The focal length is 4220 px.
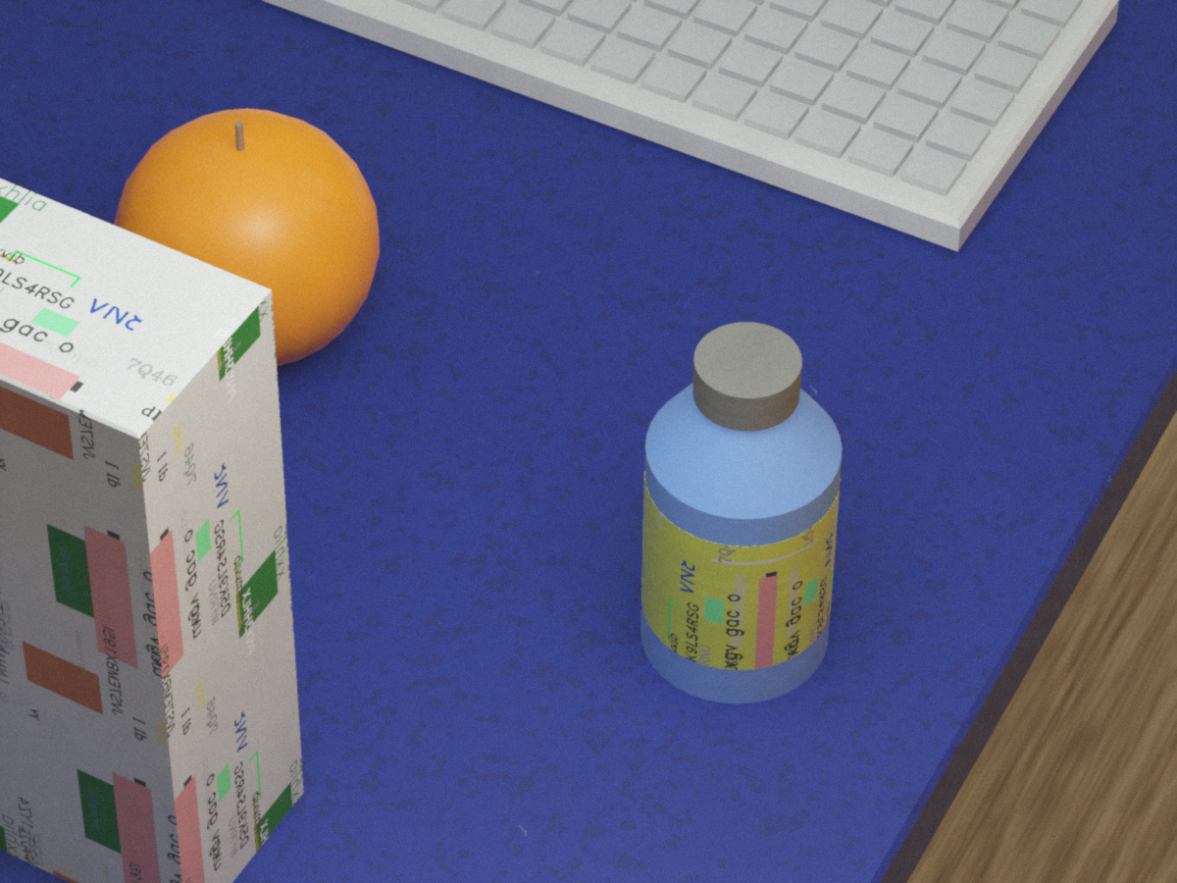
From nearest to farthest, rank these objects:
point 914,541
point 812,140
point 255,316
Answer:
point 255,316
point 914,541
point 812,140

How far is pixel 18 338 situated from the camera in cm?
105.0

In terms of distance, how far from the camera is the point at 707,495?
117.6 centimetres

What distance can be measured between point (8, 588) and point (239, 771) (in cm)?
9.6

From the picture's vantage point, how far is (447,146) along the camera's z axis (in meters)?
1.400

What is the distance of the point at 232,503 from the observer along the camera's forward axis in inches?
42.94

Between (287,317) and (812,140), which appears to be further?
(812,140)

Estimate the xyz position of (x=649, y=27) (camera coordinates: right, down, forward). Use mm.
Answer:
(21, -139, 1417)

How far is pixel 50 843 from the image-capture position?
1175mm

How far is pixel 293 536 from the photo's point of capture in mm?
1277

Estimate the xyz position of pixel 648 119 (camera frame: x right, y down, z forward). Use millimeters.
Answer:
(20, -106, 1394)

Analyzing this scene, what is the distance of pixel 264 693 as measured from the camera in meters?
1.155

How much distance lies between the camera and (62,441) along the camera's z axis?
1045 millimetres

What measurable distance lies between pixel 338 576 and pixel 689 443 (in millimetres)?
141

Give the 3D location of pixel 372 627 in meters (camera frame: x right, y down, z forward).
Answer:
(-0.064, 0.055, 1.252)

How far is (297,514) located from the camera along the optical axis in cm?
128.4

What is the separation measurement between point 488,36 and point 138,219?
18.0 cm

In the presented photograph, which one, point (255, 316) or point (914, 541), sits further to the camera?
point (914, 541)

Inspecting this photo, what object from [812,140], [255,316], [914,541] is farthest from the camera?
[812,140]

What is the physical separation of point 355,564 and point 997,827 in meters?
0.810

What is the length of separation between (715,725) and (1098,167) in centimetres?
27.5

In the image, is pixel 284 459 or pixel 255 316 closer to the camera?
pixel 255 316

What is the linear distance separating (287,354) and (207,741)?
0.651 ft
